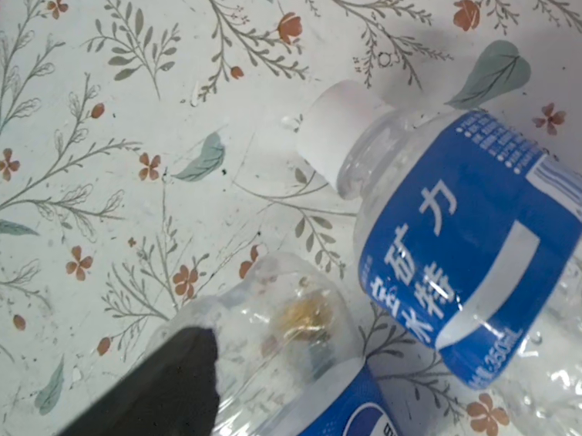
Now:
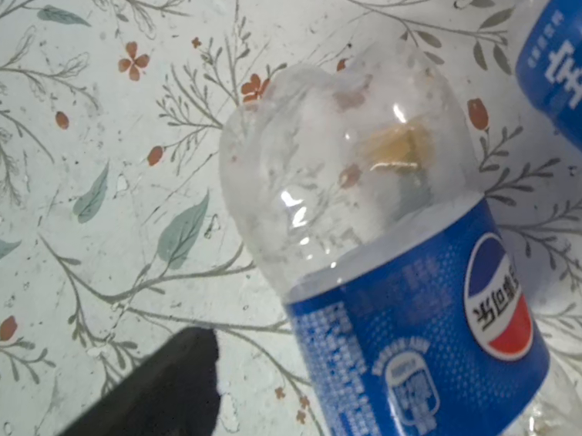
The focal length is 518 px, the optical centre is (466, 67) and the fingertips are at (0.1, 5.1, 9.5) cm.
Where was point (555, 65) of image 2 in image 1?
[375, 290]
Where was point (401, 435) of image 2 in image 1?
out of view
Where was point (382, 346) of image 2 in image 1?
out of view
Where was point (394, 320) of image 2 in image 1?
out of view
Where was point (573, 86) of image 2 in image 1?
[389, 305]
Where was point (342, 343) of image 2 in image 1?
out of view
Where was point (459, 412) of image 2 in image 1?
out of view
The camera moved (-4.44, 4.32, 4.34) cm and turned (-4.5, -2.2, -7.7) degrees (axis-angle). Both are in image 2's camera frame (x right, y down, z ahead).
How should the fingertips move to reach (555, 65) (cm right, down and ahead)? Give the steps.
Same point in image 1: (375, 290)
Lens distortion: small
Corrected for the turn = (375, 290) rotated by (4.5, 2.2, 7.7) degrees = (372, 230)
Shift in x = 372 - 555 = -183 px
Pixels from centre = 372 - 466 = -94 px
Depth = (focal length * move right - pixels from centre * move ahead) / shift = (518 * (-4.44) - (-94) * 4.34) / (-183) = (-2299.92 - (-407.96)) / (-183) = -1891.96 / (-183) = 10.3 cm
Right of the camera = (x - centre x) * depth / focal length = (555 - 466) * 10.3 / 518 = 1.8 cm
Down from the camera = (y - centre y) * depth / focal length = (65 - 67) * 10.3 / 518 = 0.0 cm
From the fingertips = (right, down, depth) - fingertips = (1.8, 0.0, 10.3) - (0.1, 5.1, 9.5) = (1.7, -5.1, 0.8) cm
Between the fingers? no
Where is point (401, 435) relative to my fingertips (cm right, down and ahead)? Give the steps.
Same point in image 1: out of view, so can't triangulate
Depth by eye ≈ 11.0 cm
Right of the camera ≈ -1.4 cm
Down from the camera ≈ 7.3 cm
From the fingertips = (right, down, depth) - fingertips = (-1.4, 7.3, 11.0) - (0.1, 5.1, 9.5) = (-1.5, 2.2, 1.5) cm
Between the fingers? no
